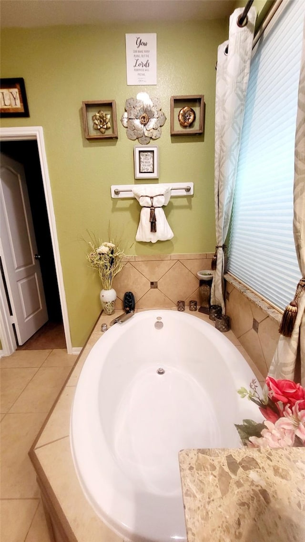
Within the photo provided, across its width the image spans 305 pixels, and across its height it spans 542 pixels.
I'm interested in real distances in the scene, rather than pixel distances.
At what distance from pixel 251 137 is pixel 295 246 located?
0.85m

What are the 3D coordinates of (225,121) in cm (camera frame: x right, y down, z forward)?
(44, -91, 119)

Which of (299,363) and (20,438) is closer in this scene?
(299,363)

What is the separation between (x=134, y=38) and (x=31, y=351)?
2734 millimetres

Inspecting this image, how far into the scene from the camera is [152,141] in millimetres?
1484

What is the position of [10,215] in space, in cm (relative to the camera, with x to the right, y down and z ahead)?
(-144, -57, 200)

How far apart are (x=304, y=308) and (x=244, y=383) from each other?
466 mm

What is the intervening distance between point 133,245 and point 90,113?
1014 mm

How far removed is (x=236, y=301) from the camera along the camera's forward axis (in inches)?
52.2

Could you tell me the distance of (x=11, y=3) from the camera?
1.17 metres

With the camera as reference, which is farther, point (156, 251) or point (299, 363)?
point (156, 251)

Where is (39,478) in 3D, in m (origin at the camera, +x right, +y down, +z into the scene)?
(-0.35, 0.65, 0.62)

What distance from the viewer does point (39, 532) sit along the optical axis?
837 millimetres

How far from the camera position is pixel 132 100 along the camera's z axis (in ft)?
4.61

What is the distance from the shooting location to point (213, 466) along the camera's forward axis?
0.35 m

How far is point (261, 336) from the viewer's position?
1026mm

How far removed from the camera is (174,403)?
124cm

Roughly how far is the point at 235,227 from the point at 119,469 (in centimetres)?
139

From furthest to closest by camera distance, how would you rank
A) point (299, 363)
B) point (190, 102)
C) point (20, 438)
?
point (190, 102) → point (20, 438) → point (299, 363)

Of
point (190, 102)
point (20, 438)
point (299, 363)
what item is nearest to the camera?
point (299, 363)

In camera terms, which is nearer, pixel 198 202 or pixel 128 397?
pixel 128 397

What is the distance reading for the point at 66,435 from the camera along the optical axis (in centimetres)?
73

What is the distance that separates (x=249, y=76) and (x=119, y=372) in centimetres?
195
